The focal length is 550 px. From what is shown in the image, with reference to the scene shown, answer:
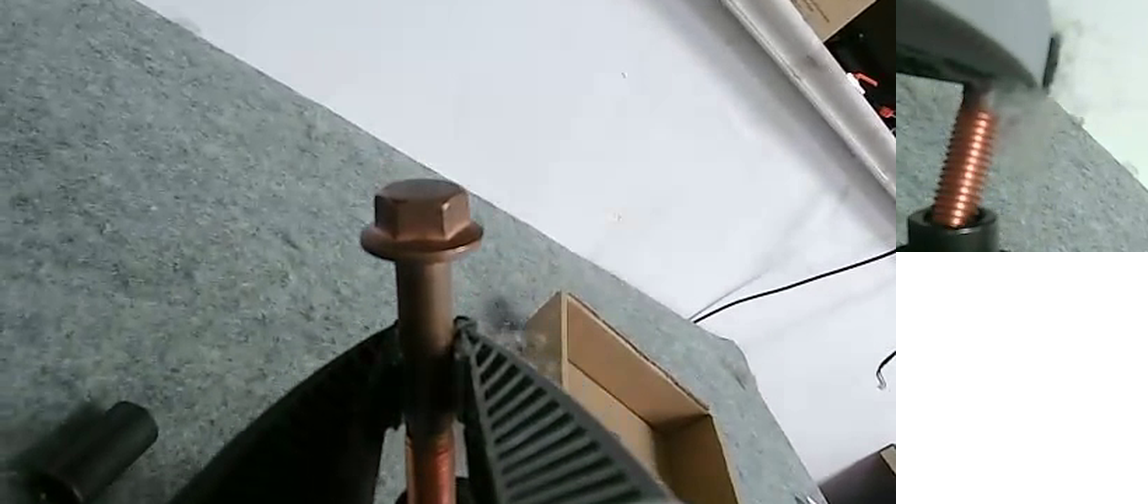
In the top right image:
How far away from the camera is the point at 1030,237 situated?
30.3 centimetres

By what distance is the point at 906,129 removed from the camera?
31.4cm

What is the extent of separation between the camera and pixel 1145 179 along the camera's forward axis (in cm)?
45.7

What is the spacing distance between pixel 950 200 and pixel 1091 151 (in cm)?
34.7

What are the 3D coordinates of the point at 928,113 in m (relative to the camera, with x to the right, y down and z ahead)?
(-0.058, -0.008, 0.343)

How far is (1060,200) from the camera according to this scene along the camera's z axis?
35.5cm

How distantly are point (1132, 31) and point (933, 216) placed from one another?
0.37 meters

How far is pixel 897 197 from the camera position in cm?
26.3

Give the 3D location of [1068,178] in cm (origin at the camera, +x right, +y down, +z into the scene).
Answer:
(3.2, 3.7, 38.6)

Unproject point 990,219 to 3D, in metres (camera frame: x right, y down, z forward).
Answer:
(-0.007, 0.019, 0.112)

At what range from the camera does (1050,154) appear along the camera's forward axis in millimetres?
400

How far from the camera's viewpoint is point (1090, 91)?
0.48m

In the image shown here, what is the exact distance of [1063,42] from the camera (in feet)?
1.60

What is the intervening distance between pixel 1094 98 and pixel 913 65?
37.7 cm

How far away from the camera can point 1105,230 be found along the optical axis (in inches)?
14.15
